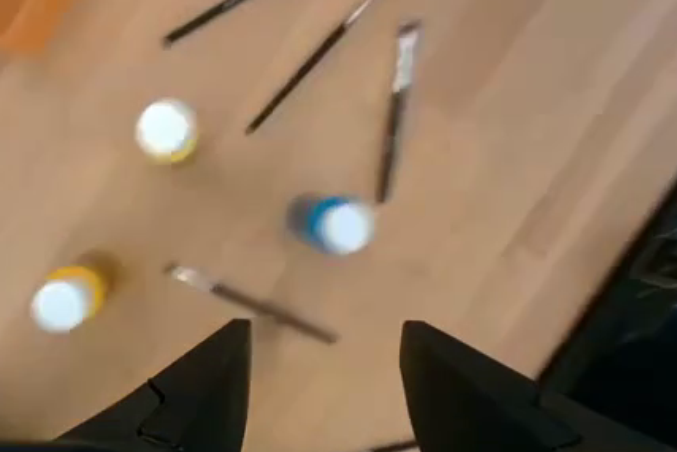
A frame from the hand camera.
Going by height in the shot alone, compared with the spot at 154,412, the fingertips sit higher.
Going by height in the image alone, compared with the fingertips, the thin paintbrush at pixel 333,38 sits higher.
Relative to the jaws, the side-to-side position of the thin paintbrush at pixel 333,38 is 2.9 cm to the right.
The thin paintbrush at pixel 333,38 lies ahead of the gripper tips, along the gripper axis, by 30.2 cm.
